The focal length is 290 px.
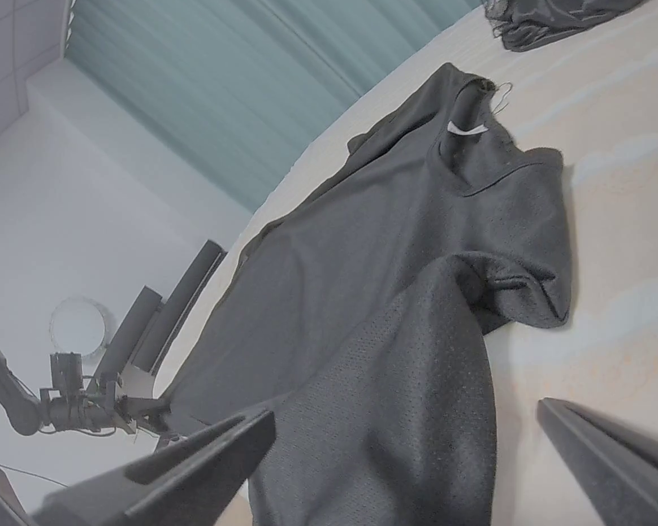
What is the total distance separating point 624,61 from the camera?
10.5cm

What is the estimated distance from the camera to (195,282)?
236.5 centimetres

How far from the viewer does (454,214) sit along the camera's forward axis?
152mm

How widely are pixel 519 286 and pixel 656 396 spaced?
0.199 feet

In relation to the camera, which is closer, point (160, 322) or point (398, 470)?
point (398, 470)

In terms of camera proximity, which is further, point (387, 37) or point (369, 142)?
point (387, 37)

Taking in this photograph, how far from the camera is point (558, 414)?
0.187 ft

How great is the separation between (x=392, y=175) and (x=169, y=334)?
2.350 m

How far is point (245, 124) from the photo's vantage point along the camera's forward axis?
80.68 inches

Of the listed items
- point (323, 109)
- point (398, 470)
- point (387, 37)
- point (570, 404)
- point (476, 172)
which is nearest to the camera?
point (570, 404)

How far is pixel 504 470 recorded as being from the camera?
65 millimetres

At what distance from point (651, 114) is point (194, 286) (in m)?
2.602

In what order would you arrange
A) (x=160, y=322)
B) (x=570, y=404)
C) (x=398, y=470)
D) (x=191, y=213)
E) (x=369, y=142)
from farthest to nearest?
(x=191, y=213), (x=160, y=322), (x=369, y=142), (x=398, y=470), (x=570, y=404)

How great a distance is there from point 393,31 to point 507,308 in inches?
66.63

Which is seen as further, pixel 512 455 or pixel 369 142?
pixel 369 142

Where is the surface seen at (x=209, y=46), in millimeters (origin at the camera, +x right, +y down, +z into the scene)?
(-845, -1380, 1644)

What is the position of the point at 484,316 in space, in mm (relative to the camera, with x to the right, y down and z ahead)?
(60, 21, 102)

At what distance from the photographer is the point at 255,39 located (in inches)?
60.62

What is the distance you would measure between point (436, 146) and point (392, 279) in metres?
0.118

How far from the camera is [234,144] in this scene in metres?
2.229

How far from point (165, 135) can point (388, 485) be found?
2.898 m

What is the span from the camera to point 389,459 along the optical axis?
0.088 metres

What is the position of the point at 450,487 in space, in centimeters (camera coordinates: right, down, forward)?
(3.3, 6.9, 7.0)
